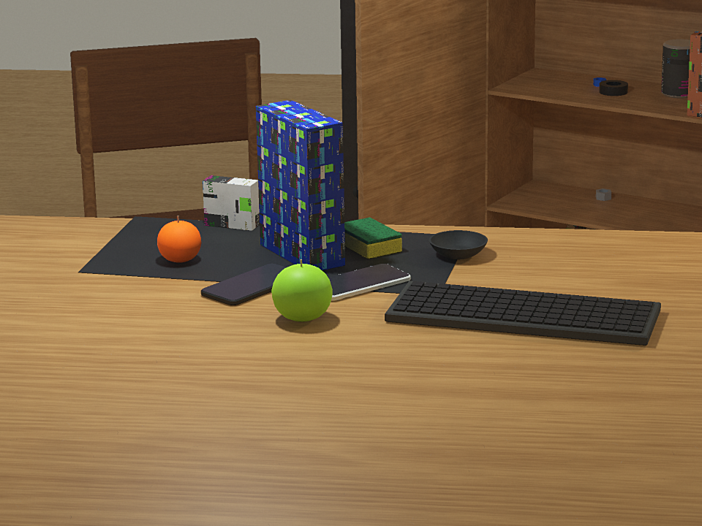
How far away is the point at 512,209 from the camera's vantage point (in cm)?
423.9

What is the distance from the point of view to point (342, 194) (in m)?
2.851

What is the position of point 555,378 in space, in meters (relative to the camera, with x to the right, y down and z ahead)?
(0.259, 0.147, 2.488)

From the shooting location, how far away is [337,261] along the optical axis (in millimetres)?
2880

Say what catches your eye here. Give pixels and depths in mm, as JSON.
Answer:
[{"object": "keyboard", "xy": [525, 313], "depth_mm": 2654}, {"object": "box", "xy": [231, 202], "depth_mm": 3041}]

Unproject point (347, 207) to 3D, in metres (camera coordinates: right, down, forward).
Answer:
(-0.009, -0.144, 5.128)

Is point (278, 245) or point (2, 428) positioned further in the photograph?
point (278, 245)

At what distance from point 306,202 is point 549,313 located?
0.405m

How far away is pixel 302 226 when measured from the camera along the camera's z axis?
2.854 m

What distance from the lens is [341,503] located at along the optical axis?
2.171m

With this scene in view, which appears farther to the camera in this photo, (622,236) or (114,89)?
(114,89)

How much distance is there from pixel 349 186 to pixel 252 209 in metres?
2.078

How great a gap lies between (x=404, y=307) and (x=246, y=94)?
5.964ft

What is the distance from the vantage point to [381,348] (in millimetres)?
2590

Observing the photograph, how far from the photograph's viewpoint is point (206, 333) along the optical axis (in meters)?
2.651

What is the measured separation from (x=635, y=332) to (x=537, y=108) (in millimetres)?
1840

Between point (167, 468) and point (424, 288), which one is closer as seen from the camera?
point (167, 468)

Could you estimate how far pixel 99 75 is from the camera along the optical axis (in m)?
4.321
